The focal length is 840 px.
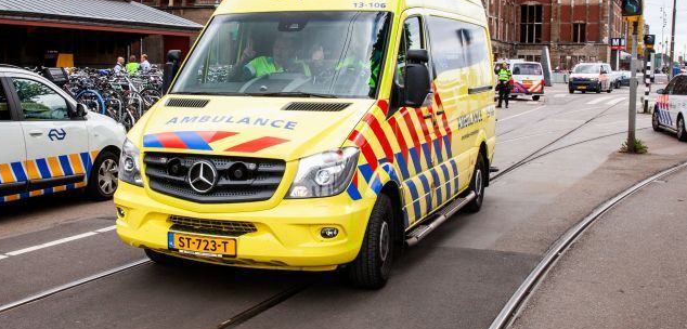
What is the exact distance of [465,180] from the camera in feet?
29.7

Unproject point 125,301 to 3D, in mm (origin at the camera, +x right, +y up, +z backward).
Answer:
(-1554, -977, -5894)

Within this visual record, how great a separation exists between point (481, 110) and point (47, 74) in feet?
28.0

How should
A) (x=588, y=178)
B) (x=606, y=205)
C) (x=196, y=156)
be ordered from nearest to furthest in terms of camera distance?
(x=196, y=156), (x=606, y=205), (x=588, y=178)

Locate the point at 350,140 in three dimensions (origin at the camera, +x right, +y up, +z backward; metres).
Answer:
(0.05, 0.17, -5.81)

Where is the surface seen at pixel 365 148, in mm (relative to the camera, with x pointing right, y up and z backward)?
(153, 112, -5939)

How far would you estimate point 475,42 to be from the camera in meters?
9.70

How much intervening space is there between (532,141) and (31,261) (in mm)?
14127

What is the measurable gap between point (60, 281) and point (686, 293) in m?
4.82

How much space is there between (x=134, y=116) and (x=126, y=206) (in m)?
12.7

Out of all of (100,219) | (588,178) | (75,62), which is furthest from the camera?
(75,62)

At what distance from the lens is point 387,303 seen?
6.06 m

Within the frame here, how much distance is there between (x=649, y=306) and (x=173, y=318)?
3.40 metres

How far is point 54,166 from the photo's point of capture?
9.38 metres

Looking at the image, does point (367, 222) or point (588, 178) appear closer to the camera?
point (367, 222)

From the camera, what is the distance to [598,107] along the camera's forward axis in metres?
34.4

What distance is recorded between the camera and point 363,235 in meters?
5.96

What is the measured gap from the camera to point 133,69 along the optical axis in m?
22.8

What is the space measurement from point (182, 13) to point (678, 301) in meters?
40.8

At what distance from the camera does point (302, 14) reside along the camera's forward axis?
6894 mm

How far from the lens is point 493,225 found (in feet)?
30.1

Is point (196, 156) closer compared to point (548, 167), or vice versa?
point (196, 156)

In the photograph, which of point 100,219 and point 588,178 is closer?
point 100,219
